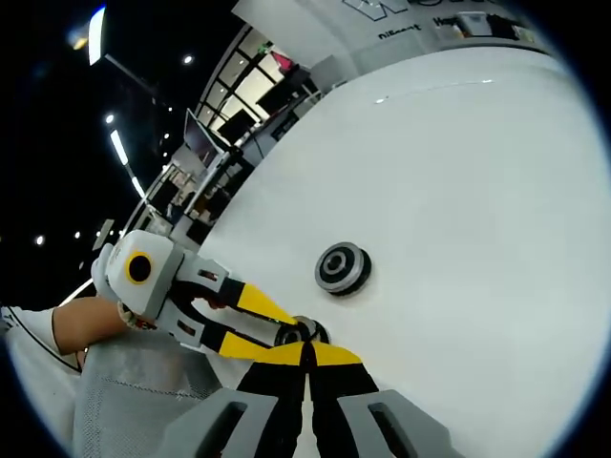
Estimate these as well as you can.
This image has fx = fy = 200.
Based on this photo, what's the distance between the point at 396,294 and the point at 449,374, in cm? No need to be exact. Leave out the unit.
7
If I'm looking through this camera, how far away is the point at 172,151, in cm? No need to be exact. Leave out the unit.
411
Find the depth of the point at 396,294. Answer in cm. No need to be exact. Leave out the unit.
12
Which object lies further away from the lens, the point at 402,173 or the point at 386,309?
point at 402,173
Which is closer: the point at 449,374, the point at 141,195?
point at 449,374
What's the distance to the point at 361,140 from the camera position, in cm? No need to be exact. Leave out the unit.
28
